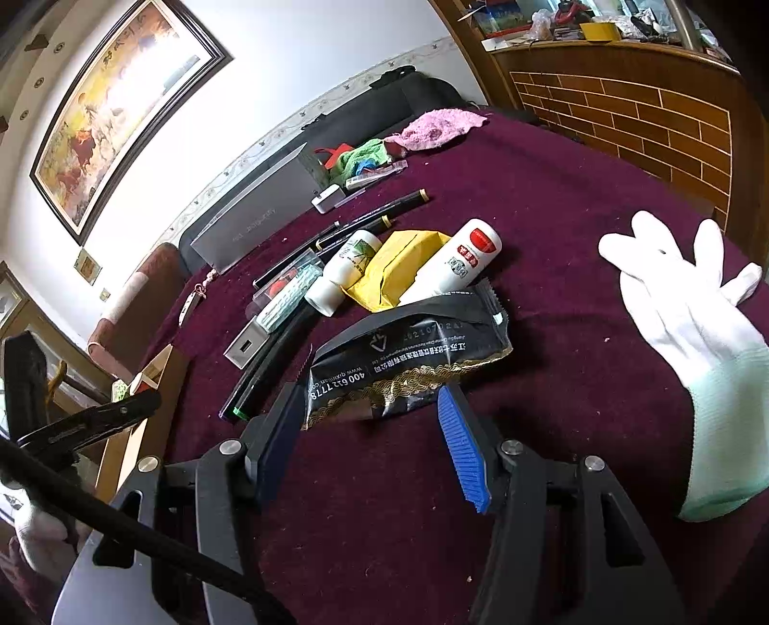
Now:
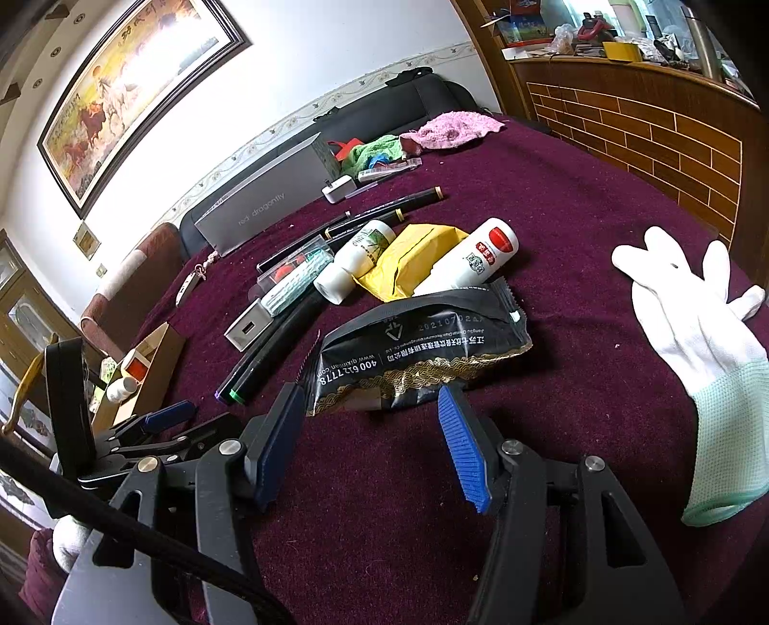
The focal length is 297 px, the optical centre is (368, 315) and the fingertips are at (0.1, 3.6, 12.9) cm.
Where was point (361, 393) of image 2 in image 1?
[352, 405]
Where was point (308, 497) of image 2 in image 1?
[312, 504]
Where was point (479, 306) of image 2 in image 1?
[461, 311]
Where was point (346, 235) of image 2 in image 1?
[336, 246]
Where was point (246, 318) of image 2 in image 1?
[243, 336]
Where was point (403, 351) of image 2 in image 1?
[389, 361]
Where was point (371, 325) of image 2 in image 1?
[358, 338]
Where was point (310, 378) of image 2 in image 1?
[304, 390]
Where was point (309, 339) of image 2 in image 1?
[304, 353]
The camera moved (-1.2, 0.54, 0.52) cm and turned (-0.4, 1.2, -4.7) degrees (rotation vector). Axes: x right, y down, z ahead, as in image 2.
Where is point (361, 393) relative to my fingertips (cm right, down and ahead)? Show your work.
In image 1: (352, 405)
Lens distortion: small
Corrected for the turn = (352, 405) rotated by (0.4, -1.2, 4.7) degrees = (339, 401)
Shift in x = 339 − 361 = -22 px
Pixels from centre = 339 − 368 = -29 px
Depth = (focal length × move right − pixels from centre × move ahead) / shift = (297 × (-1.2) − (-29) × 0.52) / (-22) = (-356.4 − (-15.08)) / (-22) = -341.32 / (-22) = 15.5 cm
Right of the camera = (x − centre x) × depth / focal length = (361 − 368) × 15.5 / 297 = -0.4 cm
Down from the camera = (y − centre y) × depth / focal length = (393 − 315) × 15.5 / 297 = 4.1 cm
From the fingertips = (right, down, depth) − fingertips = (-0.4, 4.1, 15.5) − (0.1, 3.6, 12.9) = (-0.5, 0.5, 2.6) cm
Would the fingertips close on that exact spot? no
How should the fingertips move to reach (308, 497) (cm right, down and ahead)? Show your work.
In image 1: (312, 504)
Lens distortion: too large to triangulate
Depth by eye ≈ 14.2 cm
Right of the camera ≈ -3.4 cm
Down from the camera ≈ 10.2 cm
From the fingertips = (right, down, depth) − fingertips = (-3.4, 10.2, 14.2) − (0.1, 3.6, 12.9) = (-3.5, 6.6, 1.3) cm
Would the fingertips close on that exact spot? no
